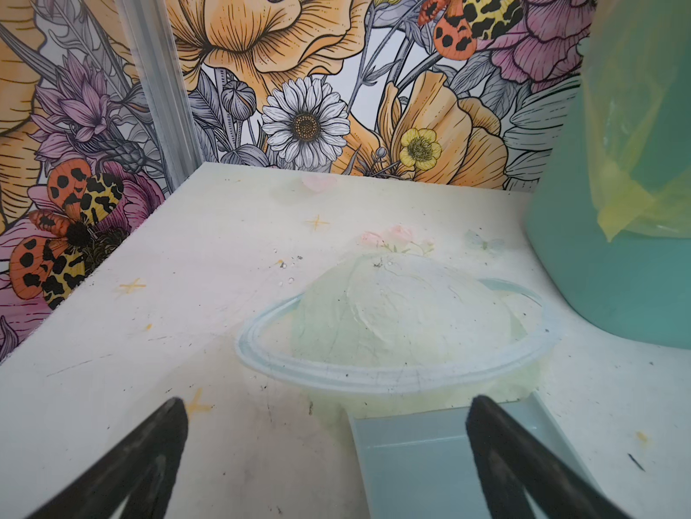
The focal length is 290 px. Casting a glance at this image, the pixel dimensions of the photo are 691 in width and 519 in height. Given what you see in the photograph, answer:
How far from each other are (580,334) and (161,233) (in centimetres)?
41.9

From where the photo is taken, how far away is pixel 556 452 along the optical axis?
19.3 cm

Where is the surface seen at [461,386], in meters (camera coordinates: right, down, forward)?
(0.083, 0.086, 0.219)

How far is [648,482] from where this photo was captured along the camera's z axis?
18.7 cm

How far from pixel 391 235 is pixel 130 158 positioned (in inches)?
13.41

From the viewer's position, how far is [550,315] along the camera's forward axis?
0.272 meters

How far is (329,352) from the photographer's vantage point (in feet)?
0.754

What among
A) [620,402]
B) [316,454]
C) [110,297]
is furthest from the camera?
[110,297]

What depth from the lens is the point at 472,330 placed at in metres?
0.254

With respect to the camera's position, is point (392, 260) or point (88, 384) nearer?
point (88, 384)

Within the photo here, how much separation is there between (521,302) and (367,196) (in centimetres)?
21.4

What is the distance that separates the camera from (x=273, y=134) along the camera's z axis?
430 mm

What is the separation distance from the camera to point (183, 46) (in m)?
0.366

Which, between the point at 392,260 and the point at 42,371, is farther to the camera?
the point at 392,260

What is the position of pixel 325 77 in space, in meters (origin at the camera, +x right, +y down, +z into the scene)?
(-0.027, -0.225, 0.377)

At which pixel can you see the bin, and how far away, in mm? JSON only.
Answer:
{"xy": [664, 269], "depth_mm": 212}

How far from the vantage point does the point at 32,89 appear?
23.5cm

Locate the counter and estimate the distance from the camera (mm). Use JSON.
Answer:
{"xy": [194, 293], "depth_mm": 260}

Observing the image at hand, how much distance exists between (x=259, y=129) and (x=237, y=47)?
0.098 m
